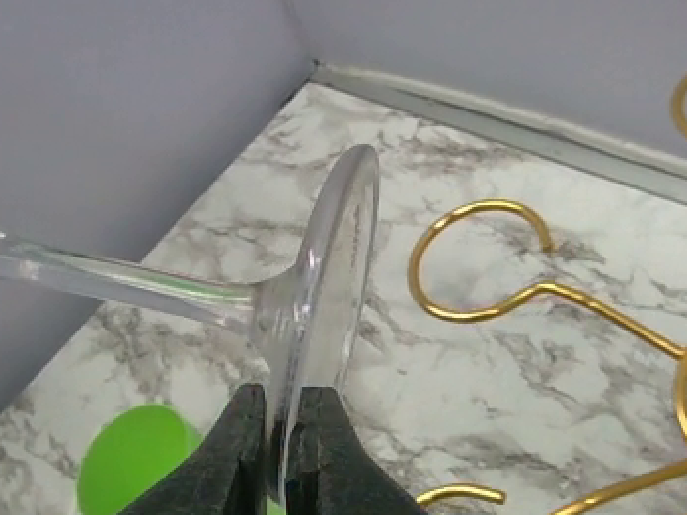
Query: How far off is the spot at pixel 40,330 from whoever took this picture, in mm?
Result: 839 mm
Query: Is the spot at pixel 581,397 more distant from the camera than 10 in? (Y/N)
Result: Y
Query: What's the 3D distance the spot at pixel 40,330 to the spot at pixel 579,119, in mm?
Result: 593 mm
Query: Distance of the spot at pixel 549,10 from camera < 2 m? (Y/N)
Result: Y
